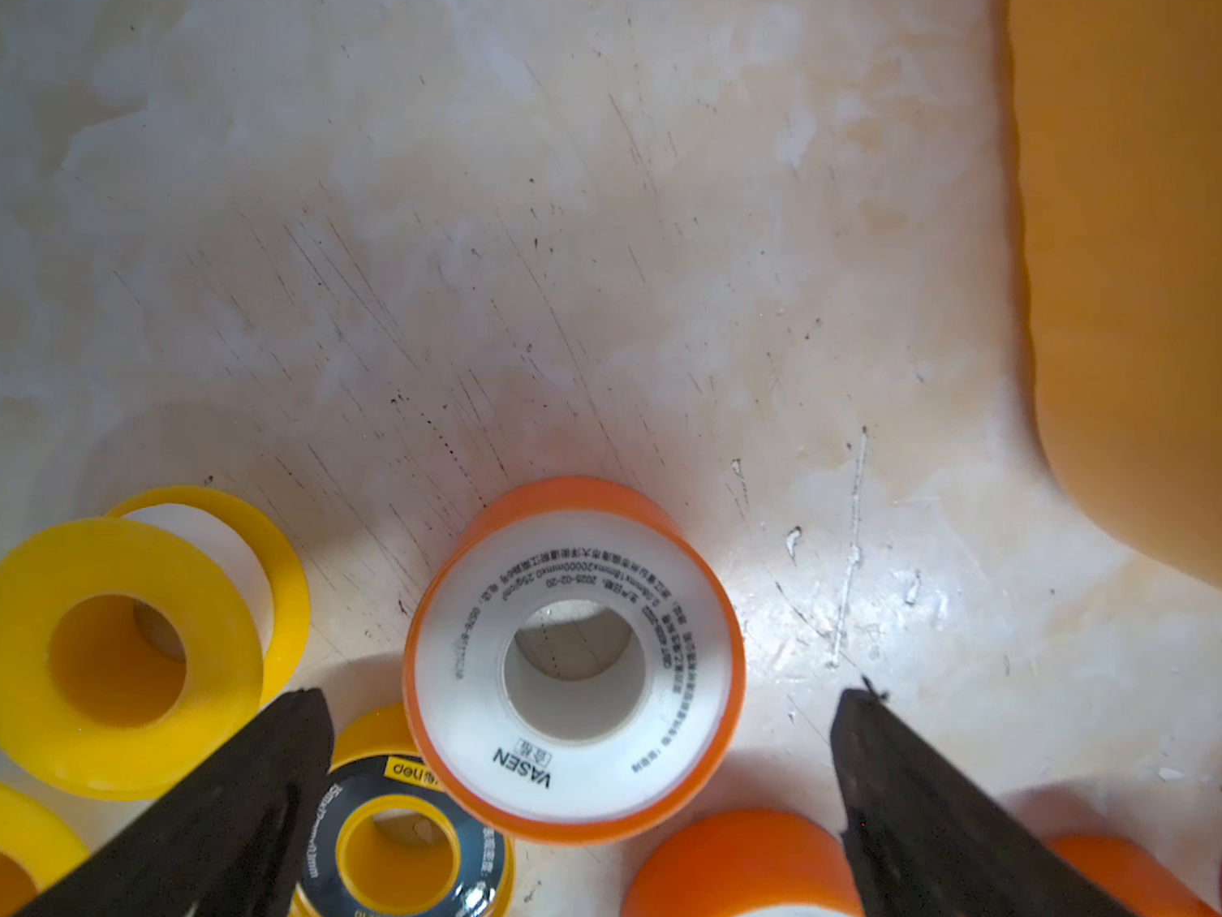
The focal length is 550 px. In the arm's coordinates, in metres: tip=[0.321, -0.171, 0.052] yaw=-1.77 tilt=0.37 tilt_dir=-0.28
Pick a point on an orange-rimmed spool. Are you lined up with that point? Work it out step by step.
Orange-rimmed spool: at (570, 763)
Going straight down, the gripper lands at: (562, 618)
Gap right in the picture ≈ 0.001 m
Gap up in the picture ≈ -0.020 m
Picture right, in the arm's axes = (cos(yaw), sin(yaw)) = (cos(-1.77), sin(-1.77)) = (-0.198, -0.980)
Picture up, in the arm's axes = (-sin(yaw), cos(yaw)) = (0.980, -0.198)
Move = gap right * picture right + gap up * picture up = 0.001 * (-0.198, -0.980) + (-0.020) * (0.980, -0.198) = (-0.020, 0.003) m
Goal = tip + move = (0.321, -0.171) + (-0.020, 0.003) = (0.301, -0.168) m
Length of the move = sqrt((-0.020)^2 + 0.003^2) = 0.02022 m
Lined up (within 0.02 m)? 0.02022 >= 0.02, so no
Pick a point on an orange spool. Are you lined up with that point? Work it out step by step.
Orange spool: at (753, 864)
Going straight down, the gripper lands at: (562, 618)
Gap right in the picture ≈ 0.044 m
Gap up in the picture ≈ -0.051 m
Picture right, in the arm's axes = (cos(yaw), sin(yaw)) = (cos(-1.77), sin(-1.77)) = (-0.198, -0.980)
Picture up, in the arm's axes = (-sin(yaw), cos(yaw)) = (0.980, -0.198)
Move = gap right * picture right + gap up * picture up = 0.044 * (-0.198, -0.980) + (-0.051) * (0.980, -0.198) = (-0.059, -0.033) m
Goal = tip + move = (0.321, -0.171) + (-0.059, -0.033) = (0.262, -0.204) m
Length of the move = sqrt((-0.059)^2 + (-0.033)^2) = 0.068 m
Lined up (within 0.02 m)? 0.068 >= 0.02, so no
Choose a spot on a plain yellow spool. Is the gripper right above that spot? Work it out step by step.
Plain yellow spool: at (104, 715)
Going straight down, the gripper lands at: (562, 618)
Gap right in the picture ≈ -0.095 m
Gap up in the picture ≈ -0.007 m
Picture right, in the arm's axes = (cos(yaw), sin(yaw)) = (cos(-1.77), sin(-1.77)) = (-0.198, -0.980)
Picture up, in the arm's axes = (-sin(yaw), cos(yaw)) = (0.980, -0.198)
Move = gap right * picture right + gap up * picture up = -0.095 * (-0.198, -0.980) + (-0.007) * (0.980, -0.198) = (0.012, 0.094) m
Goal = tip + move = (0.321, -0.171) + (0.012, 0.094) = (0.333, -0.077) m
Length of the move = sqrt(0.012^2 + 0.094^2) = 0.095 m
Lined up (within 0.02 m)? 0.095 >= 0.02, so no
